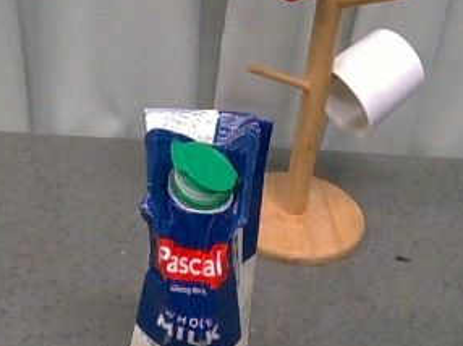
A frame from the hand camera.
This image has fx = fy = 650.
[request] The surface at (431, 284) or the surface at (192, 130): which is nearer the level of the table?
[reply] The surface at (431, 284).
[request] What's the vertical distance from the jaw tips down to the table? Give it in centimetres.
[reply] About 28.0 centimetres.
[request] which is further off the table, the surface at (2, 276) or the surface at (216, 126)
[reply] The surface at (216, 126).
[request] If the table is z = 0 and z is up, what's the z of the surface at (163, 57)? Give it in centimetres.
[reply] About 9.7 centimetres.
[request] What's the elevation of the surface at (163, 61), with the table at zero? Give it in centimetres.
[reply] About 9.3 centimetres.
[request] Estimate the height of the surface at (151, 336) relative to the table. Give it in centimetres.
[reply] About 11.1 centimetres.
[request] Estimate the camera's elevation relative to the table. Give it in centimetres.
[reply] About 35.2 centimetres.
